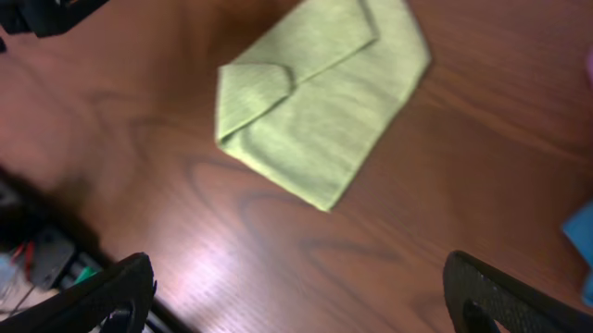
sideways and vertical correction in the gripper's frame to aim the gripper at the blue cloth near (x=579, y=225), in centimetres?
Move 28.2 cm right and 10.6 cm down.

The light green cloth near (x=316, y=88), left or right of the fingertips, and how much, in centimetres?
Approximately 2.8 cm right.

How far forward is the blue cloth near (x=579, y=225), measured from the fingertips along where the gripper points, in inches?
6.8 in along the approach axis.

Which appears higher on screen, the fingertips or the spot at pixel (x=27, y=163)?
In the photo, the spot at pixel (x=27, y=163) appears higher than the fingertips.

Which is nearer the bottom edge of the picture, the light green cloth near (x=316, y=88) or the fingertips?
The fingertips are nearer the bottom of the picture than the light green cloth near (x=316, y=88).

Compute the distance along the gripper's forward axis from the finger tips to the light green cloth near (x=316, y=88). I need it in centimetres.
33.2 cm more.

